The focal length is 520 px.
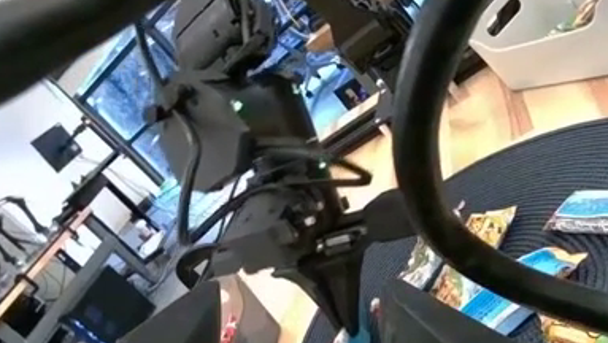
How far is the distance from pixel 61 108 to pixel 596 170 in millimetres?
4656

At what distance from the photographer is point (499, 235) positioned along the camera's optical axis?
41.0cm

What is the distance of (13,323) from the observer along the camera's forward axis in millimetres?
3048

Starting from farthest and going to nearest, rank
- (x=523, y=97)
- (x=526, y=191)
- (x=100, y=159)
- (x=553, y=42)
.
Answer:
(x=100, y=159) > (x=523, y=97) > (x=553, y=42) > (x=526, y=191)

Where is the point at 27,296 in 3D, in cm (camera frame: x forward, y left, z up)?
(311.9, 179.1, -80.3)

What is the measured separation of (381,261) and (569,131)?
20.0 cm

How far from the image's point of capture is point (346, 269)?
0.387m

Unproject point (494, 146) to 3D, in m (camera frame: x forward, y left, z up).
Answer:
(0.540, -0.190, 0.023)

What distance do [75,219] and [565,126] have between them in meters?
3.523

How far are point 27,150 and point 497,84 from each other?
423.1 cm

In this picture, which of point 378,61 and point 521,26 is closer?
point 521,26

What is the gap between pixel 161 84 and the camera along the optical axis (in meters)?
0.328

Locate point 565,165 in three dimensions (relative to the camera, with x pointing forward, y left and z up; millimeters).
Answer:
(438, -211, 3)

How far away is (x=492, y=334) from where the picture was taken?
79mm

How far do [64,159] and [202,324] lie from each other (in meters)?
4.459

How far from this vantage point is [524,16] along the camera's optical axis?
0.629 meters

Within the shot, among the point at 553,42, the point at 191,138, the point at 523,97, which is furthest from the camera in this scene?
the point at 523,97

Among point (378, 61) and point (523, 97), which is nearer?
point (523, 97)

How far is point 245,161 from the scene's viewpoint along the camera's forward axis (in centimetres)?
31.8

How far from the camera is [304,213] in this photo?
344mm

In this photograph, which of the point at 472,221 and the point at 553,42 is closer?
the point at 472,221

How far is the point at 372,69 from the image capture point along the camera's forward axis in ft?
2.481

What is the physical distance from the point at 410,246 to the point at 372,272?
0.045 meters
